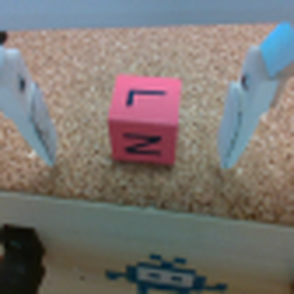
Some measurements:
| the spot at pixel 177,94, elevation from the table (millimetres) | 37 |
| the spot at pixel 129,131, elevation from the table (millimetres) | 27 |
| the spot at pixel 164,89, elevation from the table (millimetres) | 36 |
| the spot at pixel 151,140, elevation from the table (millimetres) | 22 |
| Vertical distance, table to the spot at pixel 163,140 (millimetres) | 23 |
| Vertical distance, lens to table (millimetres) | 169 |
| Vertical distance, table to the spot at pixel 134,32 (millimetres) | 0 |
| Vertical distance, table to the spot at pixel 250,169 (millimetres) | 0 |
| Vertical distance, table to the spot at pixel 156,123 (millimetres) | 35 |
